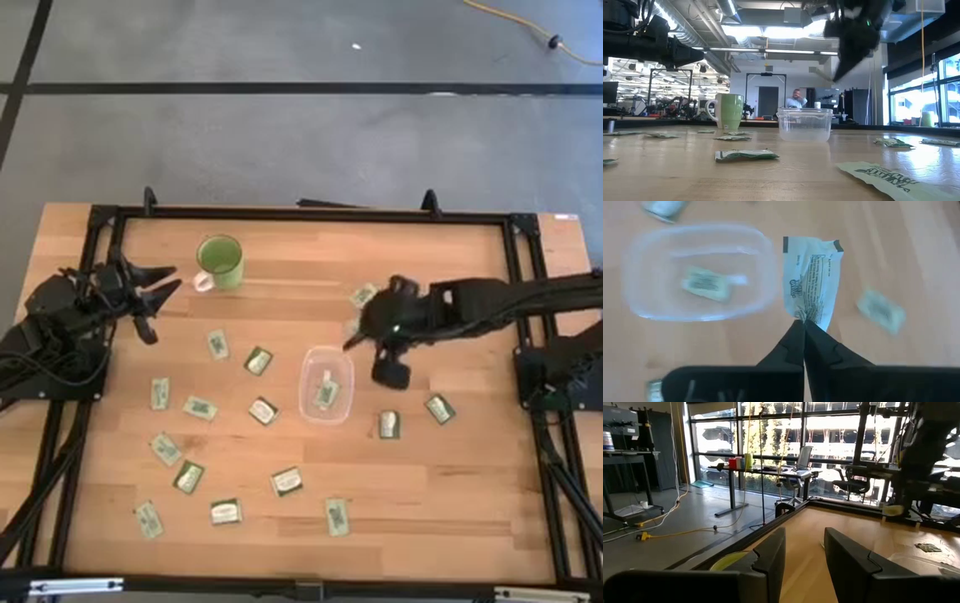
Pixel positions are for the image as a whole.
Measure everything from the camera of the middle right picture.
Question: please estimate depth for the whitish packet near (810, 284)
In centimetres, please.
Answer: Roughly 10.8cm.

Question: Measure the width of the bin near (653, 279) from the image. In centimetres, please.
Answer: Close to 12.3cm.

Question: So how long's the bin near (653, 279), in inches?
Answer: around 7.3in

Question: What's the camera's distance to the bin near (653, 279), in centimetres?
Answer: It's about 21.8cm away.

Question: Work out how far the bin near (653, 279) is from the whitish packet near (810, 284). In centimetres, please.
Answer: Approximately 20.6cm.

